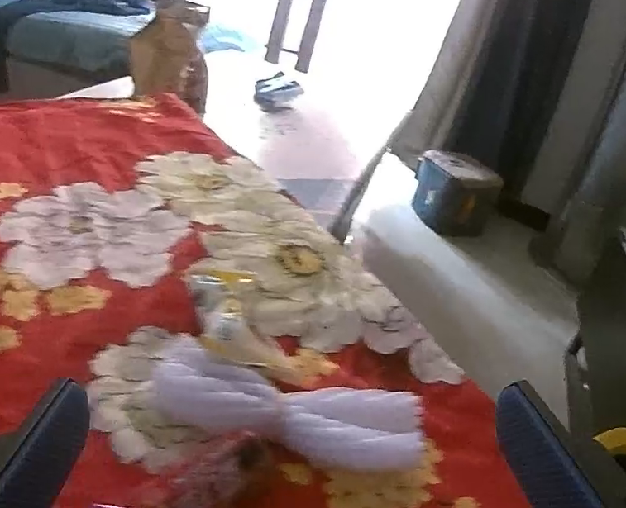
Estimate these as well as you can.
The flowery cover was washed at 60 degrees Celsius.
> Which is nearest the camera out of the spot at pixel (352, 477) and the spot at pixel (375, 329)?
the spot at pixel (352, 477)
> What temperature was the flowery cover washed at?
It was washed at 60 degrees Celsius.
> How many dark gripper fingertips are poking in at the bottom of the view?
Two
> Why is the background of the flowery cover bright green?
It's red, not green.
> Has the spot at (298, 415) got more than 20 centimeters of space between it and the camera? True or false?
true
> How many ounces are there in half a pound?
Eight ounces
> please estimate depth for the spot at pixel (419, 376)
34.5 centimeters
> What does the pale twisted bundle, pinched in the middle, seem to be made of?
Soft fabric or yarn
